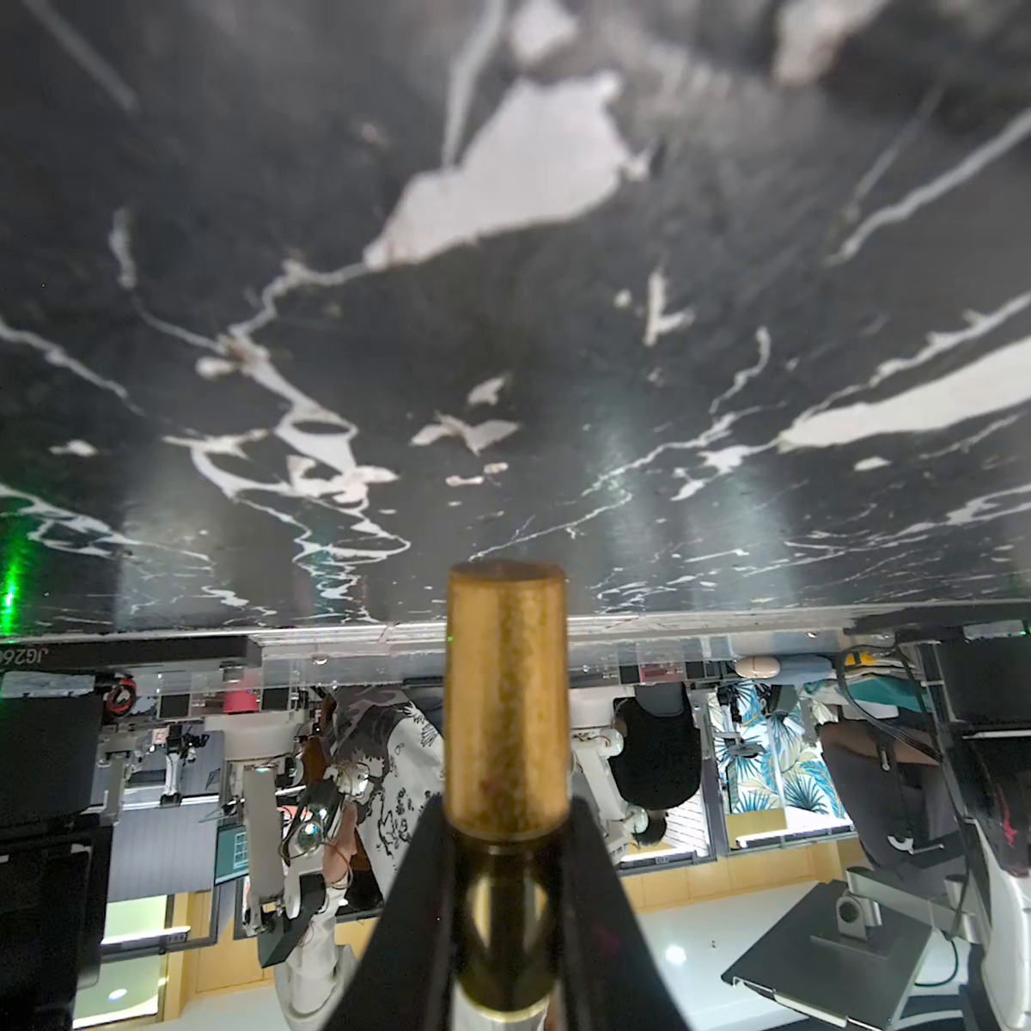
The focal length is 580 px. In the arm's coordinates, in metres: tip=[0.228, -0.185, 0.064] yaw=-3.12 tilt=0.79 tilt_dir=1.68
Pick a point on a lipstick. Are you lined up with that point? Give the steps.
Lipstick: pixel (507, 697)
Going straight down, the gripper lands at: (495, 501)
Gap right in the picture ≈ 0.000 m
Gap up in the picture ≈ 0.027 m (measured parallel to the ground, though from here the point appears below the landing spot)
Picture right, in the arm's axes = (cos(yaw), sin(yaw)) = (cos(-3.12), sin(-3.12)) = (-1.000, -0.022)
Picture up, in the arm's axes = (-sin(yaw), cos(yaw)) = (0.022, -1.000)
Move = gap right × picture right + gap up × picture up = 0.000 × (-1.000, -0.022) + 0.027 × (0.022, -1.000) = (0.001, -0.027) m
New position = tip + move = (0.228, -0.185) + (0.001, -0.027) = (0.229, -0.212) m
Distance to move = √(0.001² + (-0.027)²) = 0.027 m
Lined up (within 0.02 m)? 0.027 ≥ 0.02, so no
